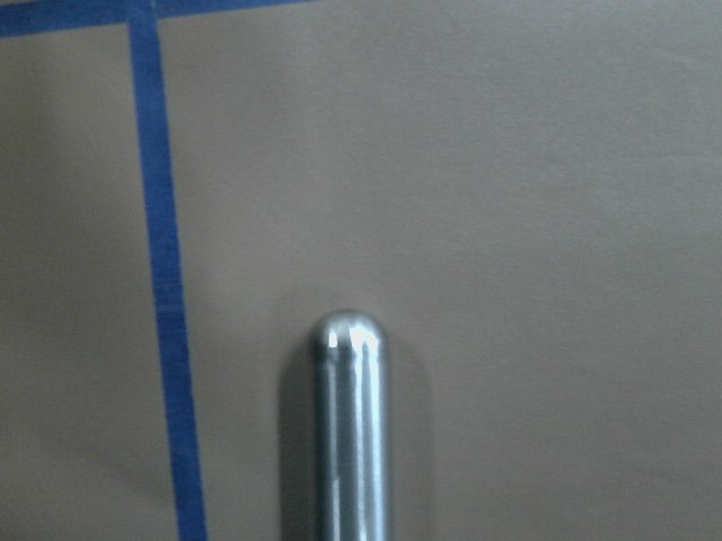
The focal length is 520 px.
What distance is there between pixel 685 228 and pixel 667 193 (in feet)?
0.037

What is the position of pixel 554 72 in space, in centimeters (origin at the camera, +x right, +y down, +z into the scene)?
(5.5, -5.7, 14.9)

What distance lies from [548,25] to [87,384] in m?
0.177

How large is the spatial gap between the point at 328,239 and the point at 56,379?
99 millimetres

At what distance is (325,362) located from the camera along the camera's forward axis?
0.150m

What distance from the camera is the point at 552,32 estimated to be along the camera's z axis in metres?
0.148

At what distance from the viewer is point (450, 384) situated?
15.9 cm

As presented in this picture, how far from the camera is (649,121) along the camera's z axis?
148mm

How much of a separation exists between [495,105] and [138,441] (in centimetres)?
15.1

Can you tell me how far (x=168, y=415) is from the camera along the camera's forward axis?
0.166m

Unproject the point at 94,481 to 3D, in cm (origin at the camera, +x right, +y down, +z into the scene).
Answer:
(-8.7, 6.8, 17.0)

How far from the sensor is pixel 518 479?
0.160 meters

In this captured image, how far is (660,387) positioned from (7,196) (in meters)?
0.208

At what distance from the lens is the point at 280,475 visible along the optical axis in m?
0.163

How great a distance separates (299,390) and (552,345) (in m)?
0.077

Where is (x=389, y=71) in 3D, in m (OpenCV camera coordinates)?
(0.008, -0.059, 0.153)

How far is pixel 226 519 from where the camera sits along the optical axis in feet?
0.545

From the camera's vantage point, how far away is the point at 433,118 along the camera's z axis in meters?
0.153
